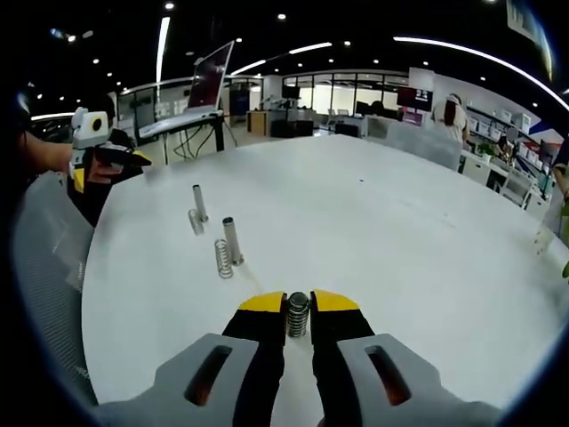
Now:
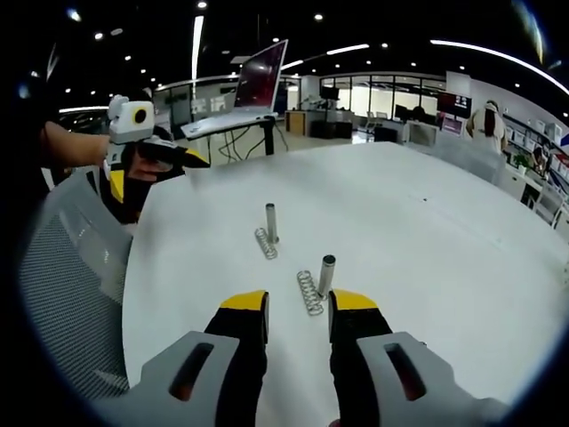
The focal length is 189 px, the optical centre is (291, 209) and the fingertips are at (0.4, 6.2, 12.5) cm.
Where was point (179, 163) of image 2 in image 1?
[129, 164]
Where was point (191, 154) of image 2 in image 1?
[138, 155]
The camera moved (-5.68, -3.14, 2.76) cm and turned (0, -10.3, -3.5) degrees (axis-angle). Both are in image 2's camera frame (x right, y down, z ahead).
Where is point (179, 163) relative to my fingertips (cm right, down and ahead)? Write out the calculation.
Match in image 1: (129, 164)
Lens distortion: too large to triangulate
Depth ≈ 25.7 cm
Right of the camera ≈ -18.0 cm
Down from the camera ≈ -7.3 cm
Offset = (right, down, depth) − fingertips = (-18.0, -7.3, 25.7) − (0.4, 6.2, 12.5) = (-18.4, -13.5, 13.2) cm
Between the fingers? no
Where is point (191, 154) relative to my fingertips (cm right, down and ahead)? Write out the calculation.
Match in image 1: (138, 155)
Lens distortion: too large to triangulate
Depth ≈ 26.1 cm
Right of the camera ≈ -15.9 cm
Down from the camera ≈ -8.7 cm
Offset = (right, down, depth) − fingertips = (-15.9, -8.7, 26.1) − (0.4, 6.2, 12.5) = (-16.3, -14.9, 13.6) cm
Between the fingers? no
